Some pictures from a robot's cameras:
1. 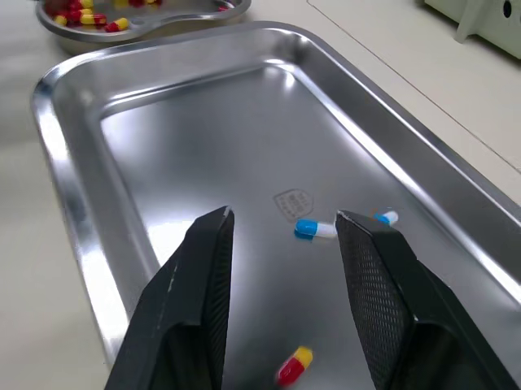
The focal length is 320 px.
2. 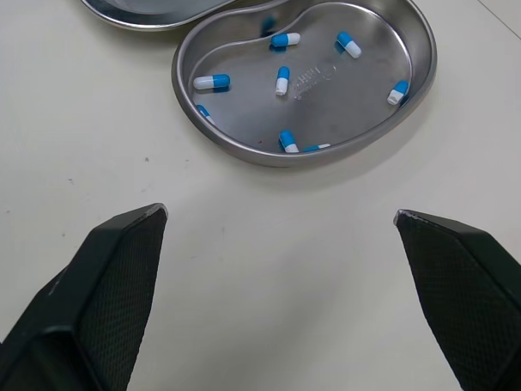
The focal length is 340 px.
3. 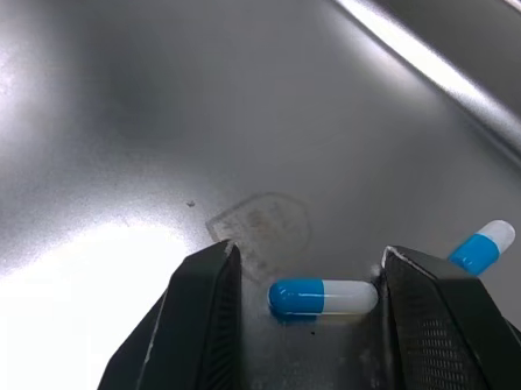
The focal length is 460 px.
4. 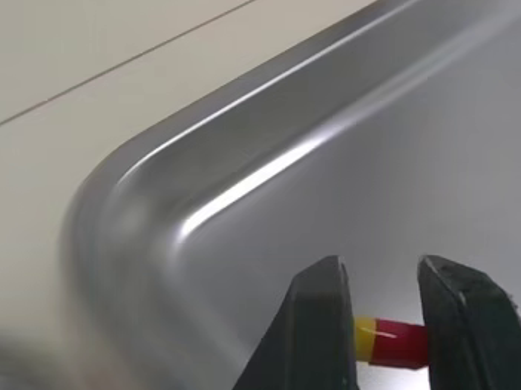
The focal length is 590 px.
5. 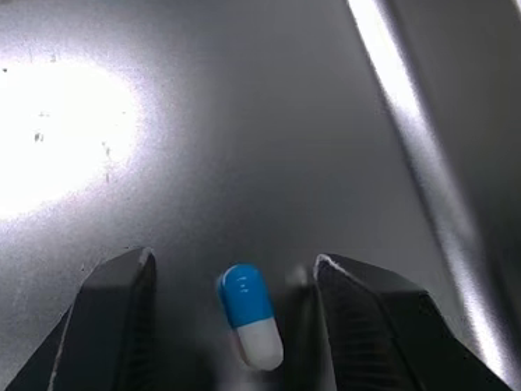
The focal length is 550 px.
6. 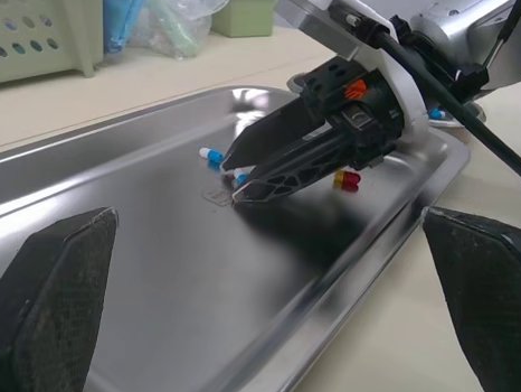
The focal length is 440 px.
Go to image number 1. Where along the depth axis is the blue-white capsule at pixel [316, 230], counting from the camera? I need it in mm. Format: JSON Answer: {"estimate_mm": 187}
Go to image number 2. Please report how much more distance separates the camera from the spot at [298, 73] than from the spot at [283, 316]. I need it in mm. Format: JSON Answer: {"estimate_mm": 61}
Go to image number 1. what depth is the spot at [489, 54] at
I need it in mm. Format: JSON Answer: {"estimate_mm": 343}
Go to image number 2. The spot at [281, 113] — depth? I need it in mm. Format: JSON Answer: {"estimate_mm": 212}
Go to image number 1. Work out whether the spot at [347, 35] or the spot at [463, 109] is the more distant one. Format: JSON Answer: {"estimate": "spot at [347, 35]"}
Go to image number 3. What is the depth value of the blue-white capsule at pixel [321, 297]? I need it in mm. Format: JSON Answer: {"estimate_mm": 97}
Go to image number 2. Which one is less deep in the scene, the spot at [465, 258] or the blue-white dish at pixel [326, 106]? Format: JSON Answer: {"estimate": "spot at [465, 258]"}
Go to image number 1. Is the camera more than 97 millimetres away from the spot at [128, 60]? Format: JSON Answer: {"estimate": true}
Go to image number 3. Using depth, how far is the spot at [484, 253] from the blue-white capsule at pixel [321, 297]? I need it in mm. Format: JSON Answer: {"estimate_mm": 41}
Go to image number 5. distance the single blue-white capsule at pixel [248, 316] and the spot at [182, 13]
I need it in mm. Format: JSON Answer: {"estimate_mm": 66}
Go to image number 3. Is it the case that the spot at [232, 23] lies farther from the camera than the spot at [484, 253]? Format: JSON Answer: {"estimate": true}
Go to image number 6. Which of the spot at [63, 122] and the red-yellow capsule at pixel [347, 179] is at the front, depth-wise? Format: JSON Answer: {"estimate": "red-yellow capsule at pixel [347, 179]"}
